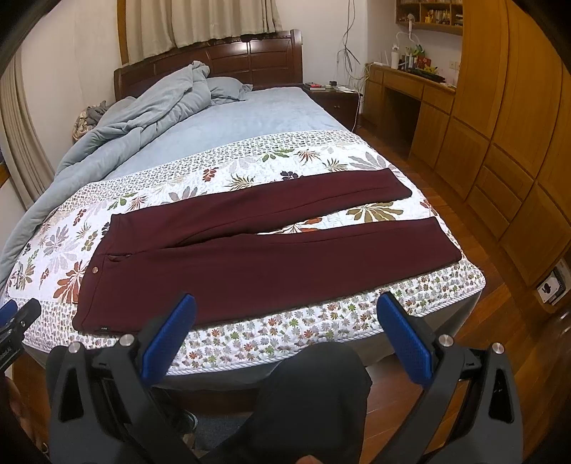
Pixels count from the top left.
<question>Tell me whether the flowered quilt seen at [321, 321] is closer to the camera than the bed seen at [249, 117].</question>
<answer>yes</answer>
<question>Pixel [282, 48] farther than pixel [464, 159] by, in cm?</question>
<answer>43 centimeters</answer>
<question>Checking: how far is the bed seen at [249, 117] from the flowered quilt seen at [321, 321], in cm?</question>
<answer>113 centimeters</answer>
<question>Depth of pixel [399, 148] from the viewer, in cm?</question>
<answer>188 centimeters</answer>
<question>From where this photo was taken, how far away is pixel [110, 242], in cm?</question>
<answer>46 centimeters</answer>
<question>So how far away from us is pixel [296, 265] in this picture, in cm?</question>
<answer>40 centimeters</answer>
